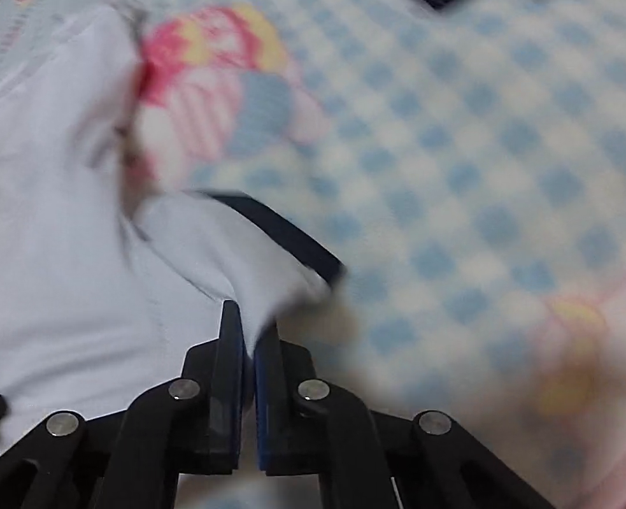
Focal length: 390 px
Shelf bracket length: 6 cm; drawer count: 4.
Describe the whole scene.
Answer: A white garment with a dark-edged sleeve lies at the left on a soft fabric with blue checks and colourful cartoon prints. A black gripper with round metal pins reaches in from the bottom and holds the garment near the sleeve. The image is somewhat blurry.
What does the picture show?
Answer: A black two-jaw gripper is pinching a white garment with dark trim over a checked, cartoon-printed fabric.
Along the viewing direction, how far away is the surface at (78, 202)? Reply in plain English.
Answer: Close to 17.5 centimeters.
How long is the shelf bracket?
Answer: The shelf bracket is 6 cm long.
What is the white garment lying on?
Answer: The white garment is lying on a blue and cream checked fabric.
